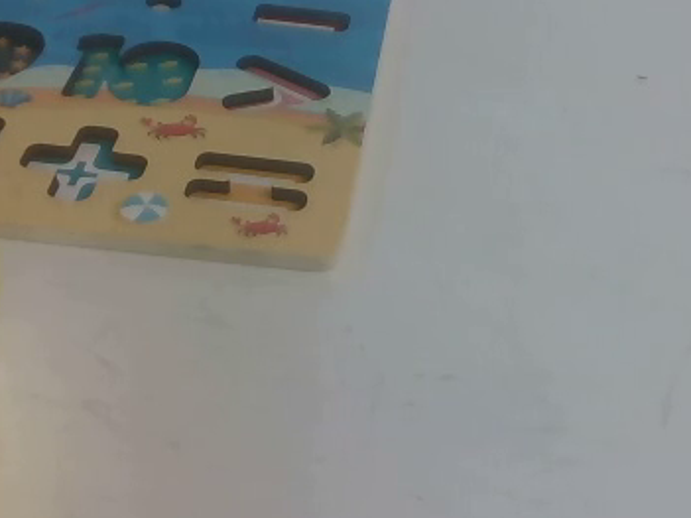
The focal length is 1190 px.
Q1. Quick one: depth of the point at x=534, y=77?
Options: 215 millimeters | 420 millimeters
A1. 420 millimeters

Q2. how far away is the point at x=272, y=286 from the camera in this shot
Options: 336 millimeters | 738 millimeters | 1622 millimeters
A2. 336 millimeters

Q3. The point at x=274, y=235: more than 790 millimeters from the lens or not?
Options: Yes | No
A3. No

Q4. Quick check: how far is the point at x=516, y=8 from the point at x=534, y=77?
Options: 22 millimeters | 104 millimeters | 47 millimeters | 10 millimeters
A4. 47 millimeters

